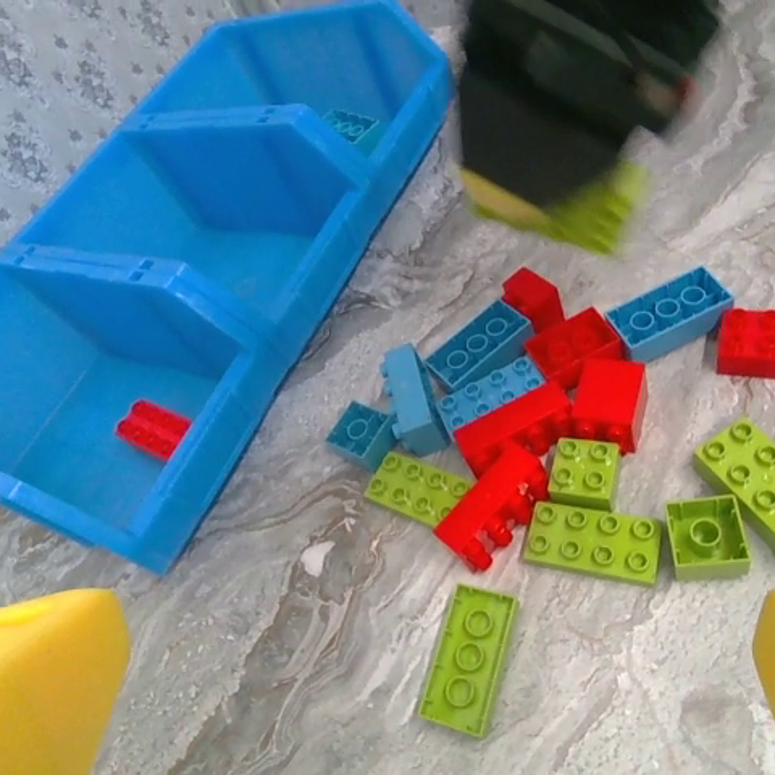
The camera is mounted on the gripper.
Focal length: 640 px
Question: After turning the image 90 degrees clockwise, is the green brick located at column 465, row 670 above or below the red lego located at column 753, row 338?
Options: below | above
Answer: above

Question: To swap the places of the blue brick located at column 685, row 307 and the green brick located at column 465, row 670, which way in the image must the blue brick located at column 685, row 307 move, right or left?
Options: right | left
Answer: left

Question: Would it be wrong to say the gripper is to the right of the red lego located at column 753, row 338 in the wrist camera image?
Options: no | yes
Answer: yes

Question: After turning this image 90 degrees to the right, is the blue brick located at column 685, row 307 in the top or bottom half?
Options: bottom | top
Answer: bottom

